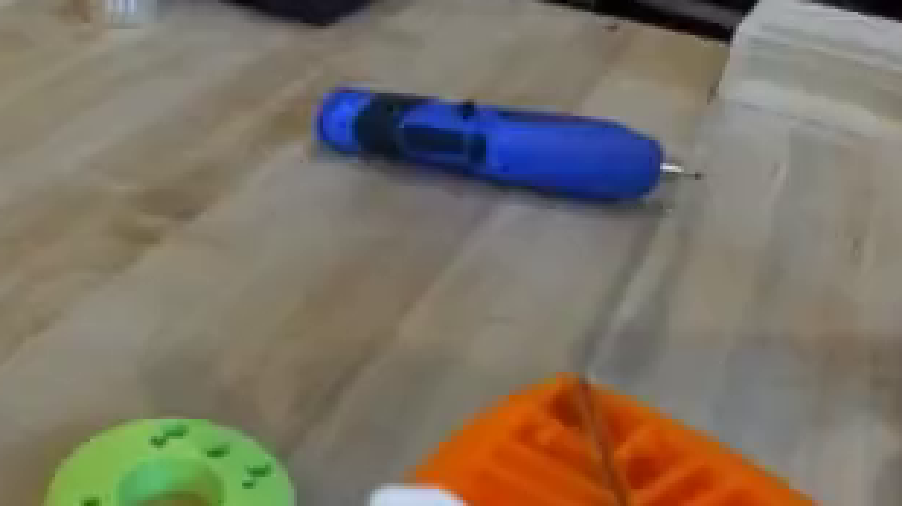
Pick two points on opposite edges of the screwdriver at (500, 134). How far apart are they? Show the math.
Physical span ≈ 4.4 cm
Edges: (493, 183), (504, 108)
Apparent span = √((504 − 493)² + (183 − 108)²) = 76 px
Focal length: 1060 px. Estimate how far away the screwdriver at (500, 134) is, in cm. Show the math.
Distance from the camera = focal length × physical span / apparent span = 1060 × 4.4 / 76 = 61.4 cm
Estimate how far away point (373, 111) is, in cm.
64.5
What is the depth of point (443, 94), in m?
0.761
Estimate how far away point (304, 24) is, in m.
0.855
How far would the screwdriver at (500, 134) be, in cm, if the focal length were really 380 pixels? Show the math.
Distance from the camera = focal length × physical span / apparent span = 380 × 4.4 / 76 = 22.0 cm
